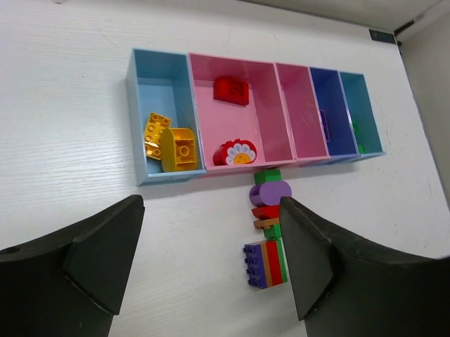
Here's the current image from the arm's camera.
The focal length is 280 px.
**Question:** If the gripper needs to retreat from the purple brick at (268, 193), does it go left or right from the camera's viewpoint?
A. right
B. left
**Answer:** B. left

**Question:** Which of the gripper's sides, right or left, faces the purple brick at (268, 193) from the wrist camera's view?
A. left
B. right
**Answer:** B. right

